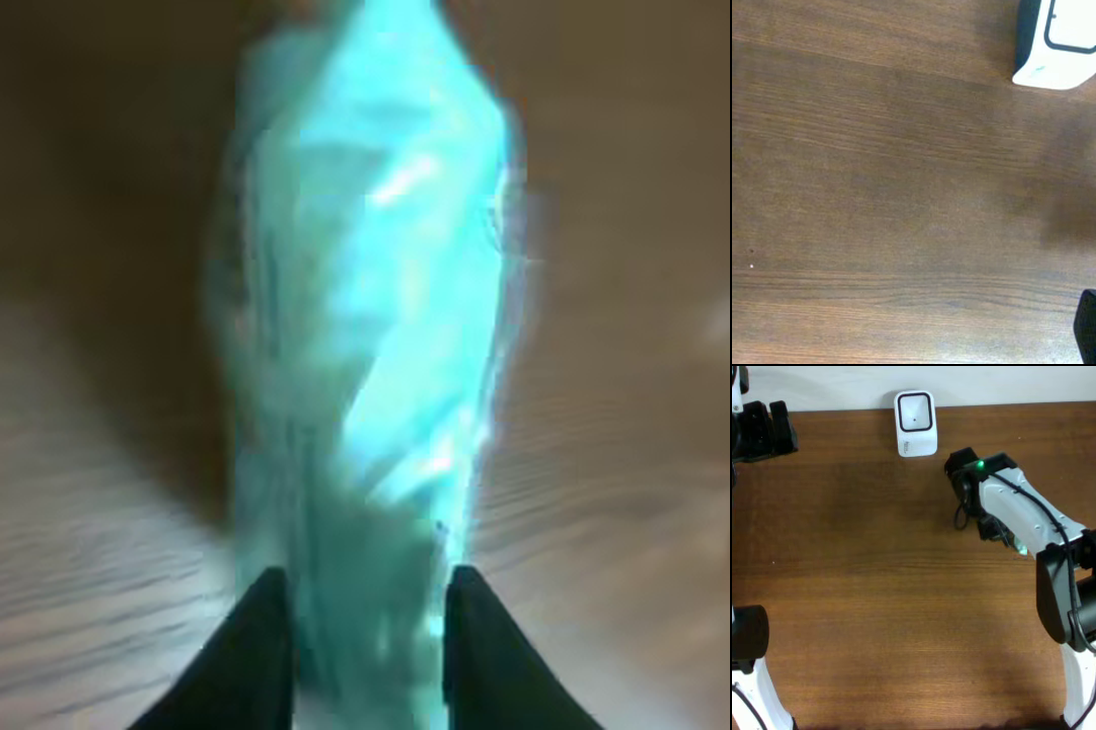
Quick one: depth of the scanner at (1065, 29)?
(A) 67.4 centimeters
(B) 26.2 centimeters
(C) 108.1 centimeters
(D) 42.0 centimeters
(D) 42.0 centimeters

What's the camera depth reading for the surface at (1082, 54)?
(A) 42.8 centimeters
(B) 20.8 centimeters
(A) 42.8 centimeters

If I'm looking through this camera, how far away is the surface at (1025, 5)?
(A) 23.0 centimeters
(B) 46.0 centimeters
(B) 46.0 centimeters

Estimate depth: the surface at (777, 126).
(A) 15.8 centimeters
(B) 41.3 centimeters
(C) 25.5 centimeters
(D) 9.7 centimeters
(B) 41.3 centimeters

Please determine how far apart the scanner at (1065, 29) and the surface at (1082, 54) are.
(A) 6.5 centimeters
(B) 3.5 centimeters
(C) 1.0 centimeters
(D) 1.9 centimeters
(B) 3.5 centimeters

For this image, determine the depth of the surface at (958, 290).
(A) 45.3 centimeters
(B) 19.2 centimeters
(C) 69.5 centimeters
(D) 29.5 centimeters
(A) 45.3 centimeters

